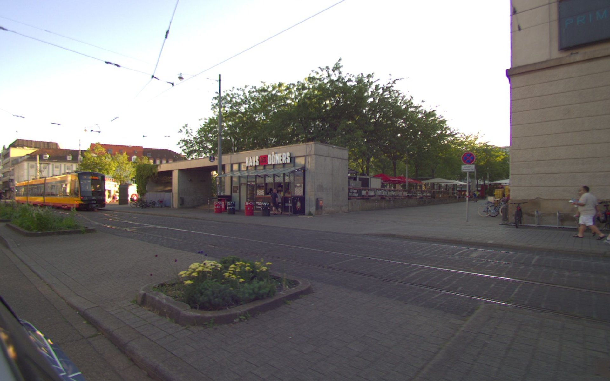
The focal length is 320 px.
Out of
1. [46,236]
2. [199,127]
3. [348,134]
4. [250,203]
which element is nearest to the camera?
[46,236]

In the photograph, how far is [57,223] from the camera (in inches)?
455

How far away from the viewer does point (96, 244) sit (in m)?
9.09

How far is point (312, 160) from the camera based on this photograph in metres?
20.7

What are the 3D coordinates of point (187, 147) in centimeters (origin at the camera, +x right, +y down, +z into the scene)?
(-1431, -514, 4036)

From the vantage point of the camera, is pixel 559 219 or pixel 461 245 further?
pixel 559 219

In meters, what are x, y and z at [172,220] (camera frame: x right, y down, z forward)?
(-7.23, 1.70, 17.96)

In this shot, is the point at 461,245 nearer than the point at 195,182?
Yes

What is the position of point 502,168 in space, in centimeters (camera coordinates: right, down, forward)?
(4830, -491, 7558)

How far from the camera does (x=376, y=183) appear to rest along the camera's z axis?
28.3m

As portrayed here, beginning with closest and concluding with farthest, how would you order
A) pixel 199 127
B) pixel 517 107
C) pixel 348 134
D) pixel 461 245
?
pixel 461 245, pixel 517 107, pixel 348 134, pixel 199 127

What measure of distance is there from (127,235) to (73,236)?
66.5 inches

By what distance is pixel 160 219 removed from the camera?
19.1 m

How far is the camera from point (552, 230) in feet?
38.4

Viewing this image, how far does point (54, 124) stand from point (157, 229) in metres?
10.6

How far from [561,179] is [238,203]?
20510 mm

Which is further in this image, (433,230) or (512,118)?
(512,118)

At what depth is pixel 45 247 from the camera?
342 inches

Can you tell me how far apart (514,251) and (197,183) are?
31.4m

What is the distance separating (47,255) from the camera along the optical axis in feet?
25.1

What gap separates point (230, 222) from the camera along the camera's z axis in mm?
16833

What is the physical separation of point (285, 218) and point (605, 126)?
1474 cm

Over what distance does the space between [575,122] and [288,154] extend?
15038 millimetres
